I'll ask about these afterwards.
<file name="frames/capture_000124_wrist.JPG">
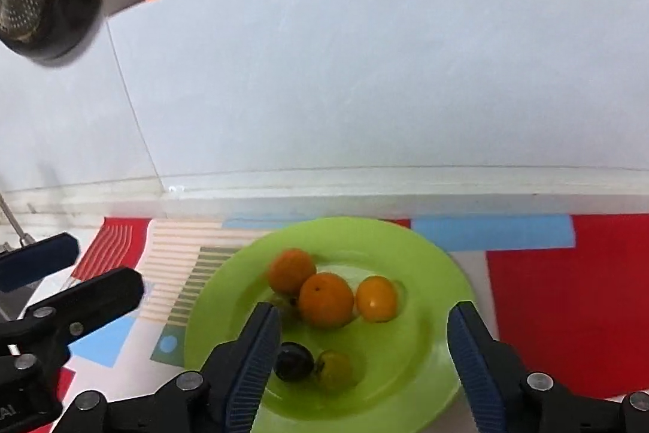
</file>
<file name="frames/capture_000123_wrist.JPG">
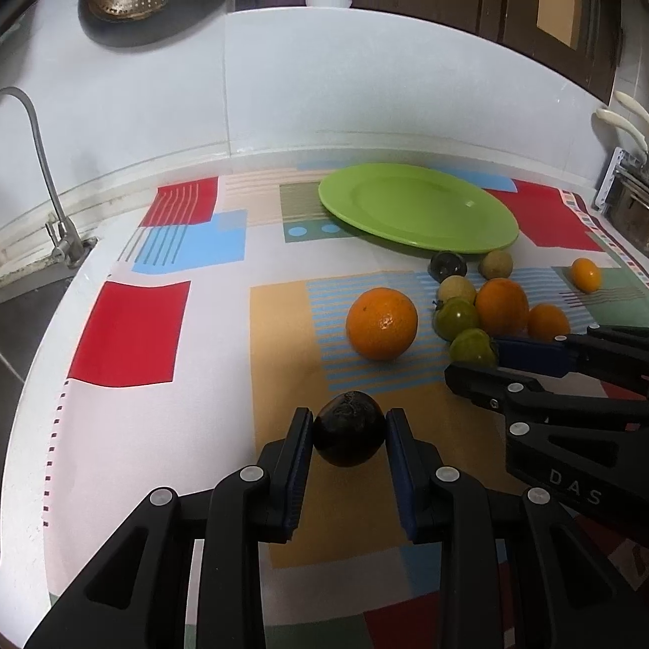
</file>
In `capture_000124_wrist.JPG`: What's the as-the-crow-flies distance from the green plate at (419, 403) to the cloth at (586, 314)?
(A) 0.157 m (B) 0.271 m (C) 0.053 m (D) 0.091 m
(A)
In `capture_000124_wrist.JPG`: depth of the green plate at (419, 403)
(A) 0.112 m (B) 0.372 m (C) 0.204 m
(C)
